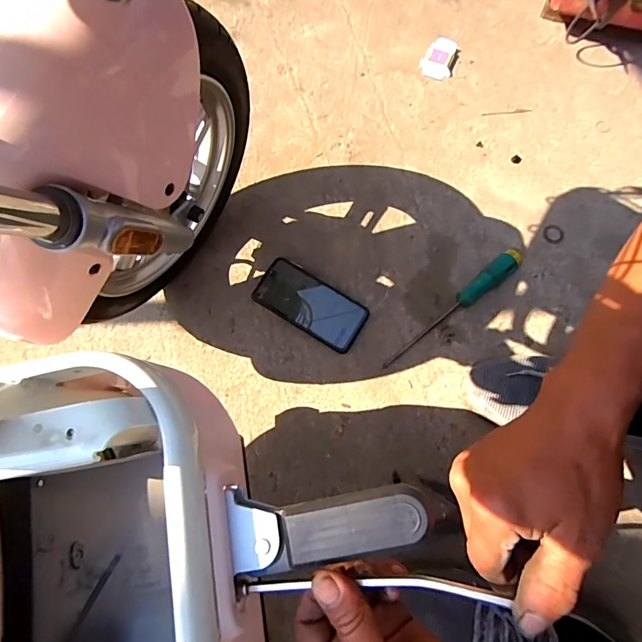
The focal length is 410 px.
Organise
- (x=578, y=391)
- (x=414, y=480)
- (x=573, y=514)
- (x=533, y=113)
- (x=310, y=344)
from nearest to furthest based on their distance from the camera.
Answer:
1. (x=573, y=514)
2. (x=578, y=391)
3. (x=414, y=480)
4. (x=310, y=344)
5. (x=533, y=113)

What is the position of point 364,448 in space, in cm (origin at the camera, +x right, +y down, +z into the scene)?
(5.8, 17.2, 55.1)

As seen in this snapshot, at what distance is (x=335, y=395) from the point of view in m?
0.574

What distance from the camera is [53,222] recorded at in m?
0.271

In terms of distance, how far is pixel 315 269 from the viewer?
0.625 m

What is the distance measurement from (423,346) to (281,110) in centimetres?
47.2

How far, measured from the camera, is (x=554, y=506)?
0.741 feet

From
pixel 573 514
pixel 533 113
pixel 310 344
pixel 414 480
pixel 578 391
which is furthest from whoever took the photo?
pixel 533 113

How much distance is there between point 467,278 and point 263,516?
1.583 feet

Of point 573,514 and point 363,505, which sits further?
point 363,505

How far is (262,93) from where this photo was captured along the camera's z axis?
711 mm

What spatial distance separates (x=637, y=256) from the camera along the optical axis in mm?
292

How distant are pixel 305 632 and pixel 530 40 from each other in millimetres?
942

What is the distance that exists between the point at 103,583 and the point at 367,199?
59.7 centimetres

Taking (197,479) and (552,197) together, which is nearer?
(197,479)

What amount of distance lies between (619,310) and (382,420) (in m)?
0.345

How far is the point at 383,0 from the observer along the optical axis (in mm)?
763

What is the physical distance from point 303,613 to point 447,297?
461mm

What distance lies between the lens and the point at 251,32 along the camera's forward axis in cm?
74.0

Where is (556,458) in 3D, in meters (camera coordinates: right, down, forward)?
(0.137, 0.080, 0.237)

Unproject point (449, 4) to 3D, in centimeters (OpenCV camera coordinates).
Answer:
(24.1, -59.1, 76.1)

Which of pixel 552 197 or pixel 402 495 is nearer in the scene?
pixel 402 495

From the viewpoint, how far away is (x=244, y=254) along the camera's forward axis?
2.103 ft
